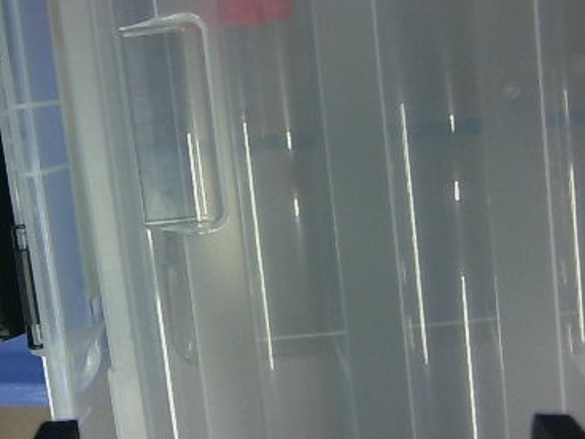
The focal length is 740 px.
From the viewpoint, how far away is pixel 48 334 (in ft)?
0.993

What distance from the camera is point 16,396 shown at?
18.30 inches

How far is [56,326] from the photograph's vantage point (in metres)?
0.302

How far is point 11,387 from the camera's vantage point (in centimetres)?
46.4
